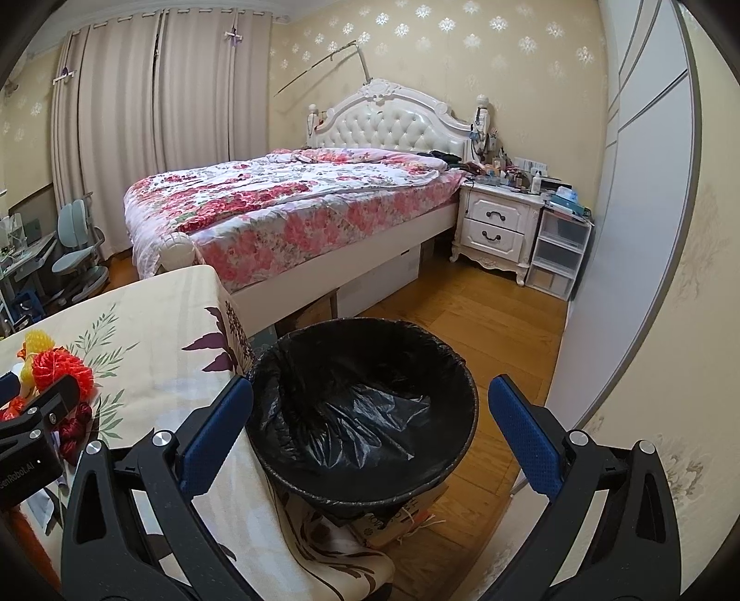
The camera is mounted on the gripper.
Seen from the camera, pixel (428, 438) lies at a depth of 1 foot.
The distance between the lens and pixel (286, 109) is 9 feet.
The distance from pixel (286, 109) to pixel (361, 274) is 9 feet.
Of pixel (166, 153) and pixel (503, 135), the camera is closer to pixel (503, 135).
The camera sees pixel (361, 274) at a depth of 4 feet.
